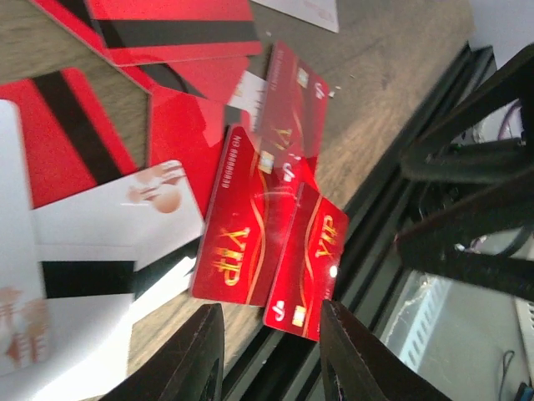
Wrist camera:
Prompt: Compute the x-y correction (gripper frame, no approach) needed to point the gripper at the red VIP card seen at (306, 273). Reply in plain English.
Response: It's 0.021 m to the right and 0.050 m down.

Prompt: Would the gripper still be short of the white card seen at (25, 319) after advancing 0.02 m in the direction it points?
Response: no

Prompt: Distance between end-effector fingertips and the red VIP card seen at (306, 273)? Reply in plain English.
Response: Estimated at 0.105 m.

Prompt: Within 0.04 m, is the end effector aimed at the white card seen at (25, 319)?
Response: no

